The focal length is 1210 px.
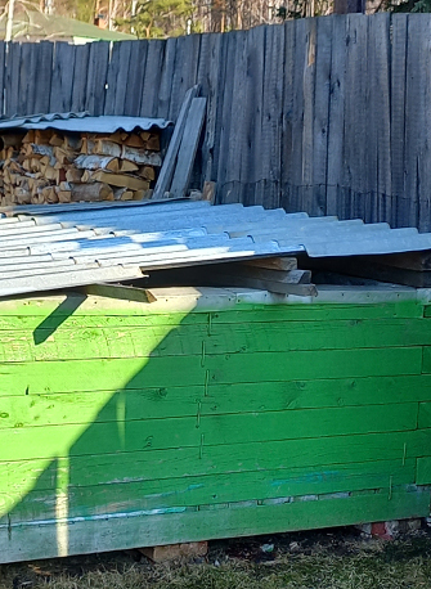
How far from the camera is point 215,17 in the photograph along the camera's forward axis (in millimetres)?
41570

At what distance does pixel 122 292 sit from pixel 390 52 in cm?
231

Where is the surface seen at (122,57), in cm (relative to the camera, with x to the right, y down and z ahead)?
(-67, -170, 885)

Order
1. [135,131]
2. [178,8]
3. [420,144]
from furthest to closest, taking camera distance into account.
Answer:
[178,8], [135,131], [420,144]

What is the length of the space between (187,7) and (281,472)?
41.5 m

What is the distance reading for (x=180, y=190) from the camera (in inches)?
310

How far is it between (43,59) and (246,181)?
2.97 meters

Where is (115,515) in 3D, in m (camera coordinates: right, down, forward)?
(-0.44, 0.98, 5.30)

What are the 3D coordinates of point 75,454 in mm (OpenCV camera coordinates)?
(-606, 693, 5186)

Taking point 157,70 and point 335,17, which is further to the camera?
point 157,70

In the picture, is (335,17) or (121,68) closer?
(335,17)

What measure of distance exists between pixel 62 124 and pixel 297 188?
209cm

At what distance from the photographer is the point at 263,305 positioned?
555 cm

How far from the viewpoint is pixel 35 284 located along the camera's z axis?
191 inches

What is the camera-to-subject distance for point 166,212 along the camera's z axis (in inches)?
265

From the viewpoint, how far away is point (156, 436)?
5.36 metres

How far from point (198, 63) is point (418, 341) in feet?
9.68

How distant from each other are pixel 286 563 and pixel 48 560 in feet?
3.65

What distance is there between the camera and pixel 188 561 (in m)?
5.50

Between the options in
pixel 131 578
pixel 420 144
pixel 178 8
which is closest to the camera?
pixel 131 578

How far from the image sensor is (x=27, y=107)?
10018 mm

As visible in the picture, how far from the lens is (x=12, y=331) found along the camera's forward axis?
195 inches

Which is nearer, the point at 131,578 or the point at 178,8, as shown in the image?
the point at 131,578
